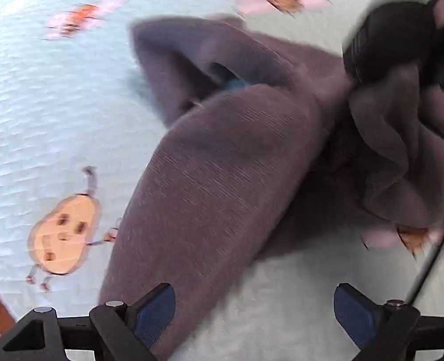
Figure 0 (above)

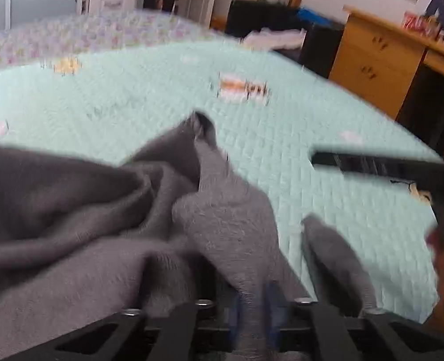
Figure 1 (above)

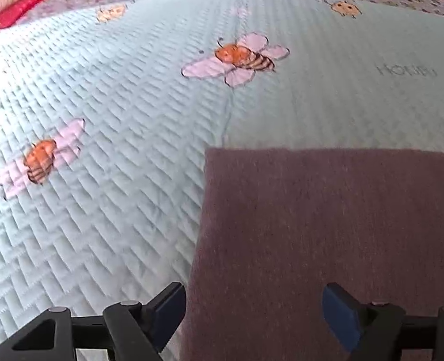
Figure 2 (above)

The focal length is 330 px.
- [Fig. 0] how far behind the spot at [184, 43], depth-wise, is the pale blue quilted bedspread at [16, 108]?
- approx. 11.5 centimetres
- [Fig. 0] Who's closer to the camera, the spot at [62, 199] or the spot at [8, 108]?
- the spot at [62, 199]
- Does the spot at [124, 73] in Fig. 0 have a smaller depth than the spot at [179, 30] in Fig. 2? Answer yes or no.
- yes
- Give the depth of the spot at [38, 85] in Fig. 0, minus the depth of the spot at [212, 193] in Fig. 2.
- 17.3 centimetres
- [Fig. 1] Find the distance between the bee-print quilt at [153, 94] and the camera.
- approx. 60.4 centimetres
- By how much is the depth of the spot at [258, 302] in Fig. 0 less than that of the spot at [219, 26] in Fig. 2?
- 30.8 centimetres
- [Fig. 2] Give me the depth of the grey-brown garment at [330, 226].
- approx. 21.9 centimetres
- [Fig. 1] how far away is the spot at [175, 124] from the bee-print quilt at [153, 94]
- approx. 12.7 centimetres
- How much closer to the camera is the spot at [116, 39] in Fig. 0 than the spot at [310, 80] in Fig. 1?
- 34.2 centimetres
